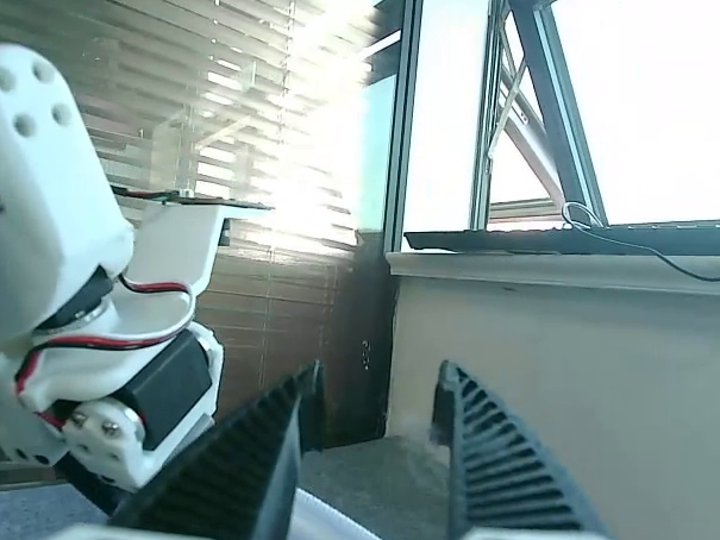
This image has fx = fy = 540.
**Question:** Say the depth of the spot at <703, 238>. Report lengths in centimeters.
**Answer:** 40.0 cm.

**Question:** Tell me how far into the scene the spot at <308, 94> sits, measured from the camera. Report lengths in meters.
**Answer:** 0.738 m.

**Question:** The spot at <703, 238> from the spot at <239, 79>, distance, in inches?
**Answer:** 21.3 in.

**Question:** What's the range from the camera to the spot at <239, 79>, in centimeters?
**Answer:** 68.1 cm.

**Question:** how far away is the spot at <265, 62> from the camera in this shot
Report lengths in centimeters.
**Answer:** 70.1 cm.

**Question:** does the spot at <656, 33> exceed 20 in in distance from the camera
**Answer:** Yes.

